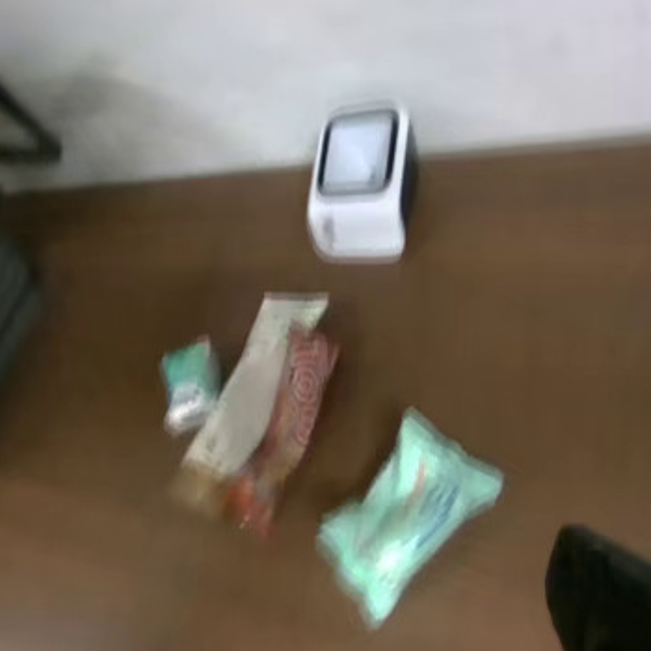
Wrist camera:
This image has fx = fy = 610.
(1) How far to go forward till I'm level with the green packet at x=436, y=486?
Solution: 24.7 cm.
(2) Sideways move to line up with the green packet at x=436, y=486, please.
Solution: Right: 11.9 cm.
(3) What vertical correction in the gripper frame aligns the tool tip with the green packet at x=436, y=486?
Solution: Down: 18.5 cm.
